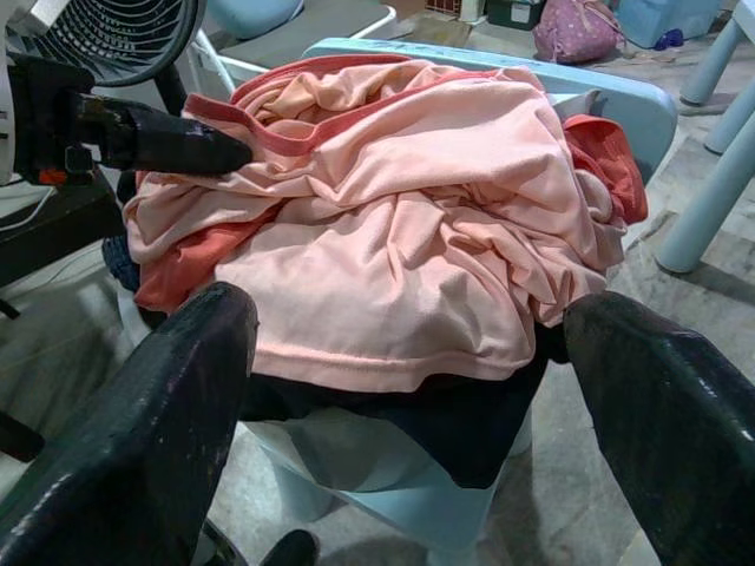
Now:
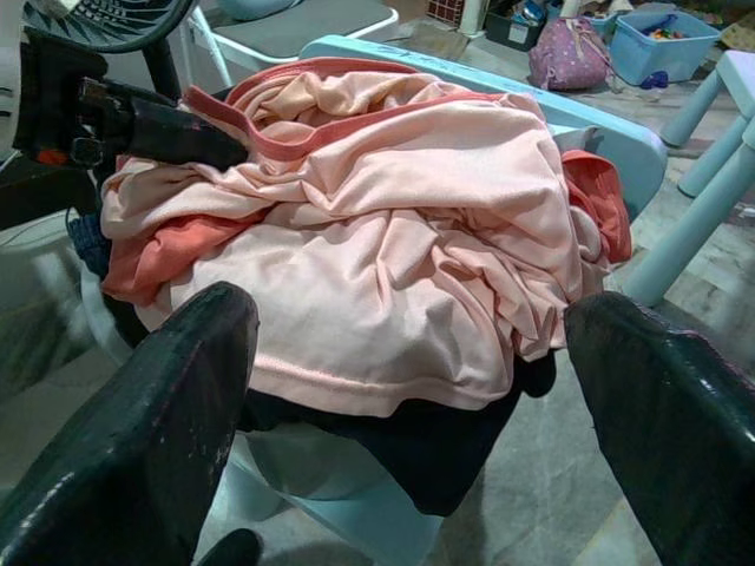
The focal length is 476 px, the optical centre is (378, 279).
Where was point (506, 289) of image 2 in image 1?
[518, 257]
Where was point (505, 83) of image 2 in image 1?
[503, 59]
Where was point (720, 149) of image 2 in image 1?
[745, 99]
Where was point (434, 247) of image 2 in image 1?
[442, 224]
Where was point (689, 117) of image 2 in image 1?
[708, 71]
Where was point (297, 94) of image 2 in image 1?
[297, 95]
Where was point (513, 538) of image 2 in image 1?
[568, 518]
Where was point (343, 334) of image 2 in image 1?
[361, 316]
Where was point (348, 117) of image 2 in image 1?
[348, 111]
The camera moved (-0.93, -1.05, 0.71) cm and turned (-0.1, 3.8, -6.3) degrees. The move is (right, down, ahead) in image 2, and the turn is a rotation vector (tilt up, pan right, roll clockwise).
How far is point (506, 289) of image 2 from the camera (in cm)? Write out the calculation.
Same point in image 1: (518, 257)
Lens distortion: small
With the camera's turn undone = (518, 257) rotated by (0.1, -3.8, 6.3) degrees = (486, 270)
Parallax in x = 486 - 506 = -20 px
Pixels from centre = 486 - 378 = 108 px
Depth = (focal length * move right - pixels from centre * move ahead) / parallax = (476 * (-0.93) - 108 * 0.71) / (-20) = (-442.68 - 76.68) / (-20) = -519.36 / (-20) = 26.0 cm
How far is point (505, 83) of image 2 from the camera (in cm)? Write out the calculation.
Same point in image 1: (503, 59)
Lens distortion: small
With the camera's turn undone = (503, 59) rotated by (0.1, -3.8, 6.3) degrees = (493, 75)
Parallax in x = 493 - 505 = -12 px
Pixels from centre = 493 - 378 = 115 px
Depth = (focal length * move right - pixels from centre * move ahead) / parallax = (476 * (-0.93) - 115 * 0.71) / (-12) = (-442.68 - 81.65) / (-12) = -524.33 / (-12) = 43.7 cm
